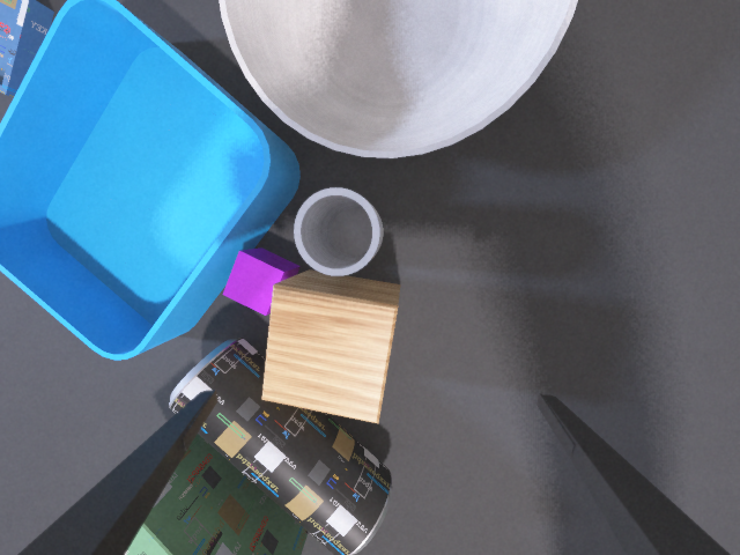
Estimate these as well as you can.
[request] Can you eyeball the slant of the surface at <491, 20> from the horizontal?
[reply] Approximately 32°
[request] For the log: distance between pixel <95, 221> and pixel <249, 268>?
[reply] Approximately 12.5 cm
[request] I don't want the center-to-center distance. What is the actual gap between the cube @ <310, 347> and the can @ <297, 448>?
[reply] Approximately 0.7 cm
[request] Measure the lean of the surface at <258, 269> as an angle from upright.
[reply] Approximately 90°
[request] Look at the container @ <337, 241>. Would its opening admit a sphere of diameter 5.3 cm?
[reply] No
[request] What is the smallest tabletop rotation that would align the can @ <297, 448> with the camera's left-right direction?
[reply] Approximately 42°
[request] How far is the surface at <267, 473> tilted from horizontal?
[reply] Approximately 1°
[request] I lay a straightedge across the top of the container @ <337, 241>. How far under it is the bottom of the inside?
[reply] Approximately 5.0 cm
